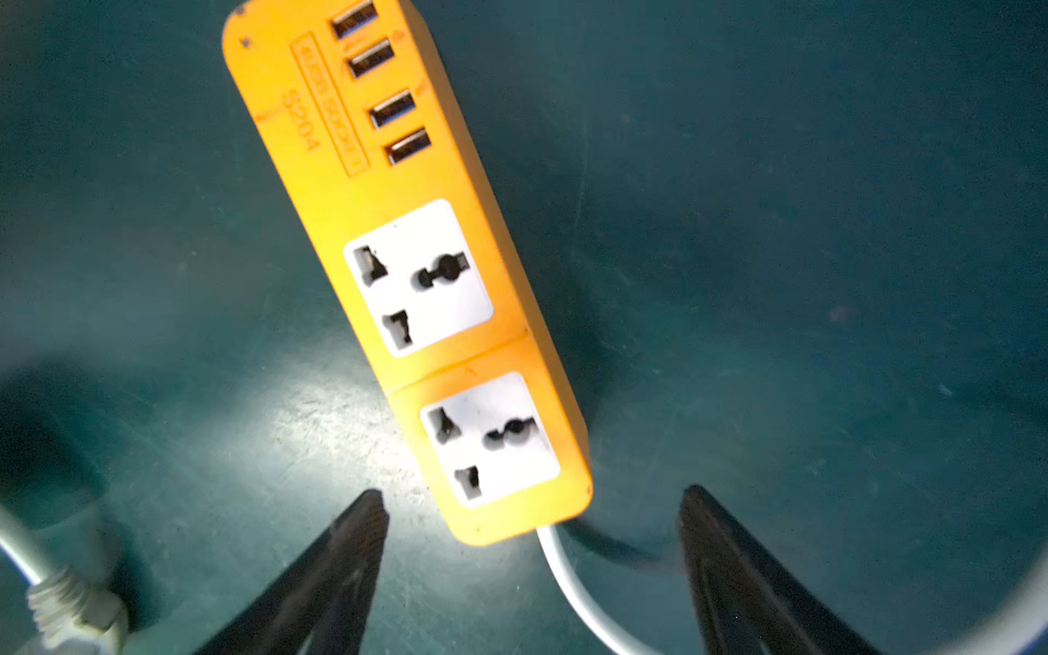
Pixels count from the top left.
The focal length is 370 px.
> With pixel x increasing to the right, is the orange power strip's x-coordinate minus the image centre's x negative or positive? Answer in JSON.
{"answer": "negative"}
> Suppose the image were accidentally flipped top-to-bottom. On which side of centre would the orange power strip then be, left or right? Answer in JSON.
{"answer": "left"}
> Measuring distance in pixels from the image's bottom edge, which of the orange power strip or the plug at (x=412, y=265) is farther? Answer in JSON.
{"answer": "the orange power strip"}
